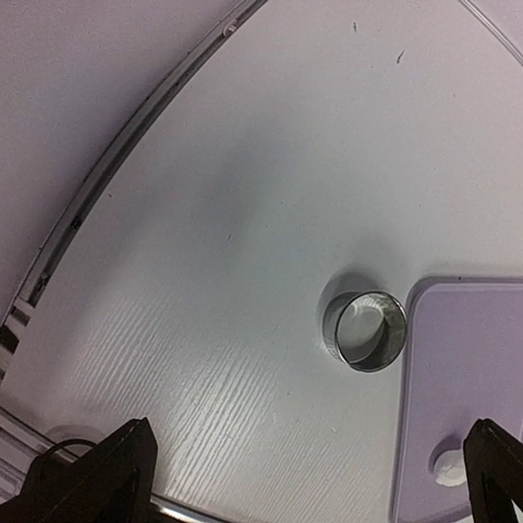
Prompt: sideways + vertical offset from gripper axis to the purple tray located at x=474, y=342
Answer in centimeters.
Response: right: 18.2 centimeters / down: 17.1 centimeters

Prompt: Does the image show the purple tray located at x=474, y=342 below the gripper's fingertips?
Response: no

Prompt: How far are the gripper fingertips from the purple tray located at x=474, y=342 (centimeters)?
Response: approx. 35.2 centimeters

